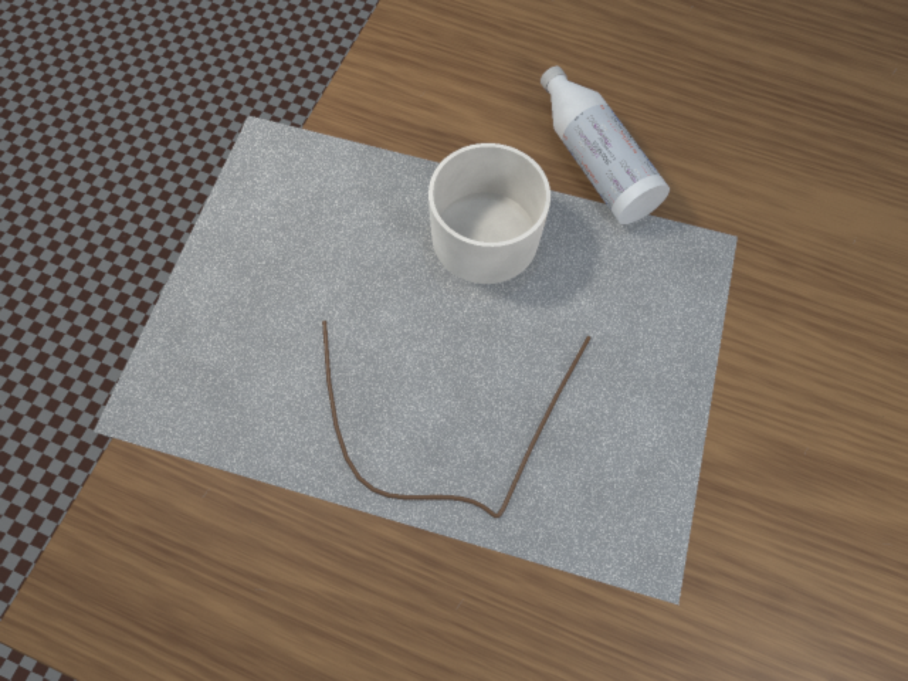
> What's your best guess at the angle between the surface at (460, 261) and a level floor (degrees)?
88
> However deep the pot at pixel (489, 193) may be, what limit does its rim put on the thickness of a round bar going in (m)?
0.120
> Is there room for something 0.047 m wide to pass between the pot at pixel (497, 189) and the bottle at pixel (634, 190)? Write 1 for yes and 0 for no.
1
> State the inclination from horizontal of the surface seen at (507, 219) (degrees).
0
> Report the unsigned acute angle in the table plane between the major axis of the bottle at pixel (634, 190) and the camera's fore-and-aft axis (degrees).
29
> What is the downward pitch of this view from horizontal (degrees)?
67
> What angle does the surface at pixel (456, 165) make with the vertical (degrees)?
2
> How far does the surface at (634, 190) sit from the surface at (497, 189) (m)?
0.160
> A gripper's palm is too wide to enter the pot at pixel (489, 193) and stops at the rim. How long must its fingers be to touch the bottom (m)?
0.084
